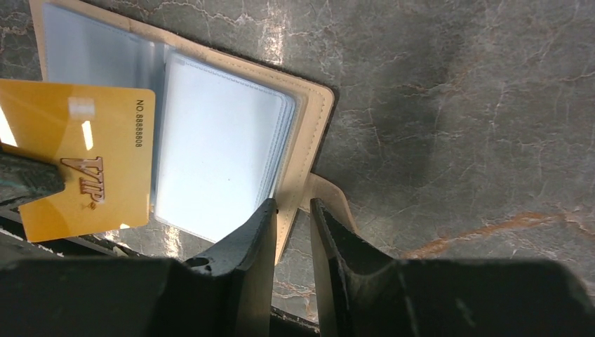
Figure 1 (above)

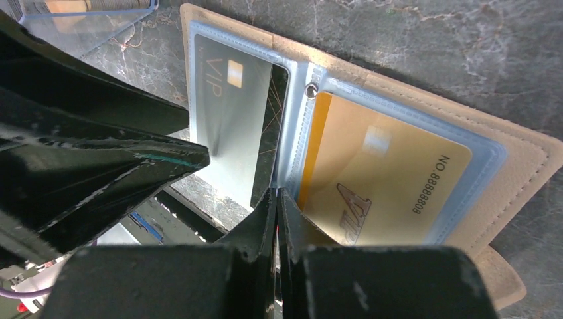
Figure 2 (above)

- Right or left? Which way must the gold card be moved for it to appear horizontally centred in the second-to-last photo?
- Right.
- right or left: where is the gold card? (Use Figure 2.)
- Right.
